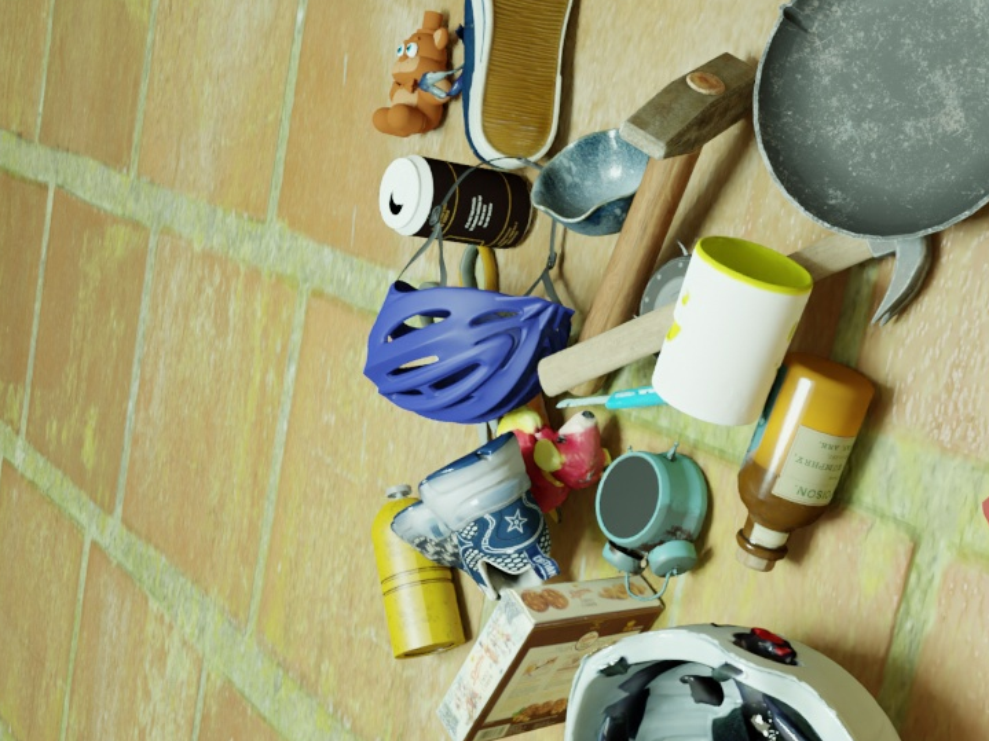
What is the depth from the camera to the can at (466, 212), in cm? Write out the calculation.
Opposite edges: (378, 195), (534, 215)
True span parallel to the image plane ≈ 14.3 cm
Span in pixels = sqrt((534 - 378)^2 + (215 - 195)^2) = 157 px
Focal length ≈ 1260 px
Distance = focal length * true span / span in pixels = 1260 * 14.3 / 157 = 114.8 cm
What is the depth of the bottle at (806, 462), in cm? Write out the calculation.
Opposite edges: (835, 362), (752, 568)
True span parallel to the image plane ≈ 15.8 cm
Span in pixels = sqrt((835 - 752)^2 + (568 - 362)^2) = 222 px
Distance = focal length * true span / span in pixels = 1260 * 15.8 / 222 = 89.7 cm
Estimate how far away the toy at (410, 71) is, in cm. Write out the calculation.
Opposite edges: (441, 12), (397, 136)
True span parallel to the image plane ≈ 13.2 cm
Span in pixels = sqrt((441 - 397)^2 + (136 - 12)^2) = 132 px
Distance = focal length * true span / span in pixels = 1260 * 13.2 / 132 = 126.0 cm
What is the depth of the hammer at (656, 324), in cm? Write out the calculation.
Opposite edges: (549, 356), (928, 269)
True span parallel to the image plane ≈ 28.4 cm
Span in pixels = sqrt((928 - 549)^2 + (356 - 269)^2) = 389 px
Distance = focal length * true span / span in pixels = 1260 * 28.4 / 389 = 92.0 cm
